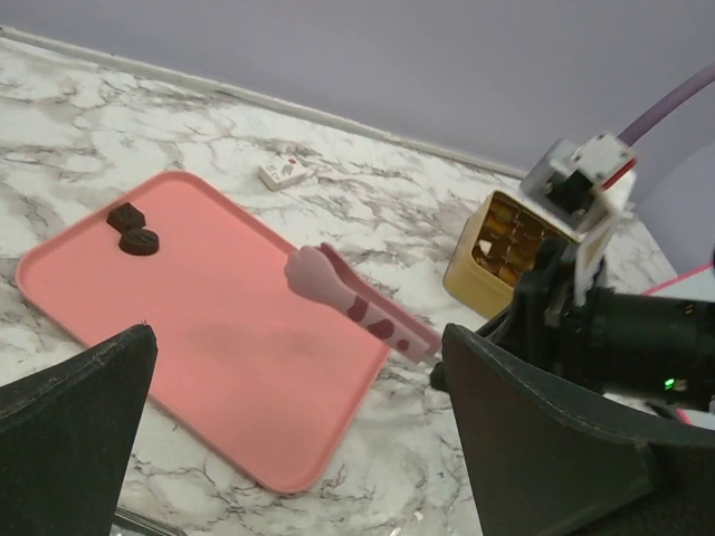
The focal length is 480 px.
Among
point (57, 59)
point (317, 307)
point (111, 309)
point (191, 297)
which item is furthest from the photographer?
point (57, 59)

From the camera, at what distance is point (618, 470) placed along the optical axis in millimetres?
66

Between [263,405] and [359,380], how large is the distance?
0.101 metres

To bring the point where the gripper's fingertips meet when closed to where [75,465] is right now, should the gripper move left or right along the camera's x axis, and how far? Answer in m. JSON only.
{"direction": "left", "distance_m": 0.039}

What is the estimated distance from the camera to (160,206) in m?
0.489

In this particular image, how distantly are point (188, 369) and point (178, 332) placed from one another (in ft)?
0.120

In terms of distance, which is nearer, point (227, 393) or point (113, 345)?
point (113, 345)

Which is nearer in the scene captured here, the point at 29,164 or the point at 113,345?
the point at 113,345

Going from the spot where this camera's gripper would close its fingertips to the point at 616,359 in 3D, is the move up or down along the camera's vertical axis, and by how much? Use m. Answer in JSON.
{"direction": "down", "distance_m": 0.026}

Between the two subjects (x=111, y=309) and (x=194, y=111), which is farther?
(x=194, y=111)

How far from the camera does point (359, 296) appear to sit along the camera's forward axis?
0.348 m

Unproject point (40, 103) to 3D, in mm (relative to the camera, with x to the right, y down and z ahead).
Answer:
(-350, -182, 507)

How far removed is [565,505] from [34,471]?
3.55 inches

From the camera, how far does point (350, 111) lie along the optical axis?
74.9 centimetres

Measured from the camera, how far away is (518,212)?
68.5 centimetres

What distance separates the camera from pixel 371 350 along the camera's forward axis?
1.623 ft

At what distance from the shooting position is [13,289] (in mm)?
375

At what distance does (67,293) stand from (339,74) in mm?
483

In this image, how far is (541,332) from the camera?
26.3cm

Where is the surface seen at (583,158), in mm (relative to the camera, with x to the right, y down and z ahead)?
(104, -51, 232)

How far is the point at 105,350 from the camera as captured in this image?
112 mm

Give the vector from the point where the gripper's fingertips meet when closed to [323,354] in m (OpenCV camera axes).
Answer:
(-0.015, 0.063, 0.318)

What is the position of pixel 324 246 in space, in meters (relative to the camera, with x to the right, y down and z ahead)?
(-0.024, -0.016, 0.349)

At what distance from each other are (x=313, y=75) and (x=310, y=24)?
7.3cm

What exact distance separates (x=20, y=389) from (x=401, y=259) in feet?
1.738

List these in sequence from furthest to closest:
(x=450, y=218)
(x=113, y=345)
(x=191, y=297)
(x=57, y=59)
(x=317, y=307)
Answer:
(x=450, y=218), (x=57, y=59), (x=317, y=307), (x=191, y=297), (x=113, y=345)

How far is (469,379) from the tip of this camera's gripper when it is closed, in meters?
0.053
